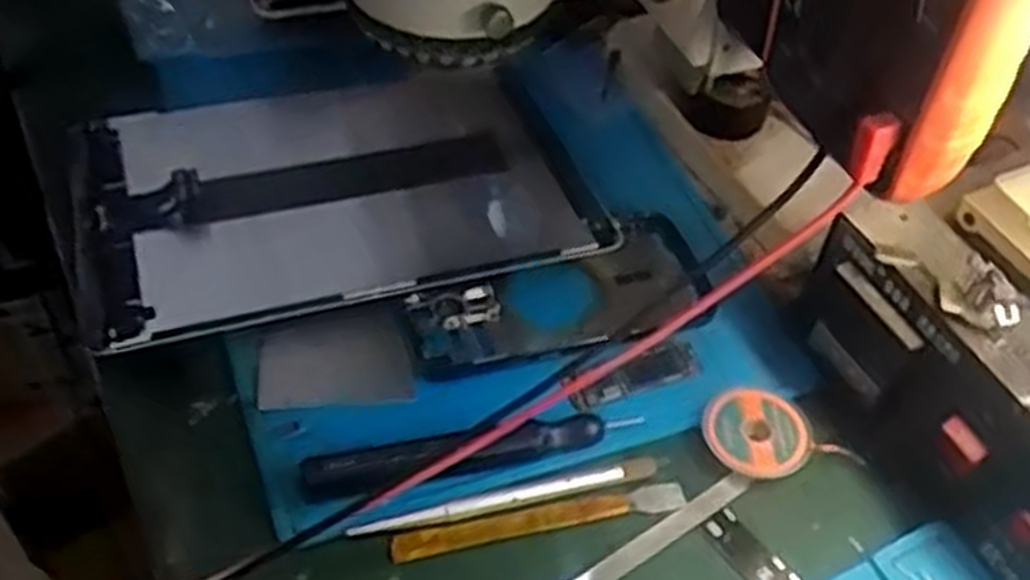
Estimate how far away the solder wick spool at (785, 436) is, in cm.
44.4
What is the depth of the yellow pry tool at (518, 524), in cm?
41.9
